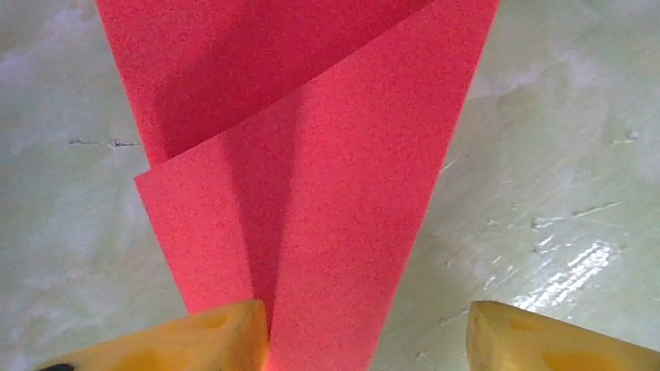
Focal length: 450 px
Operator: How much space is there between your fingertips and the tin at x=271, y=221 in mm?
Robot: Not in this picture
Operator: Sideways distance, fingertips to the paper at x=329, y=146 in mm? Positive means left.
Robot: 10
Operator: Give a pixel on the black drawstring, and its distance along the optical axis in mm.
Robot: Black drawstring not visible
